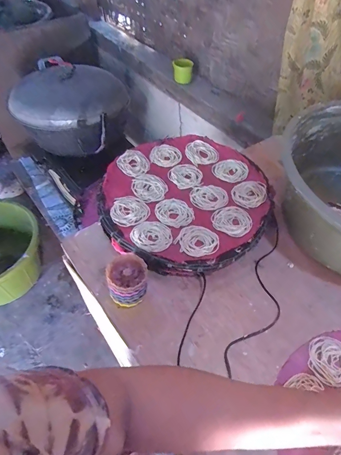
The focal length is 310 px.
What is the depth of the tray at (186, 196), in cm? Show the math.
Edge pixels: (98, 204), (273, 204)
Actual size ~ 37.9 cm
Apparent size = 273 - 98 = 175 px
Depth = focal length * actual size / apparent size = 310 * 37.9 / 175 = 67.1 cm
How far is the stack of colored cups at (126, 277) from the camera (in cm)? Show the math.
Edge pixels: (126, 253), (126, 307)
Actual size ~ 9.1 cm
Apparent size = 307 - 253 = 54 px
Depth = focal length * actual size / apparent size = 310 * 9.1 / 54 = 52.2 cm
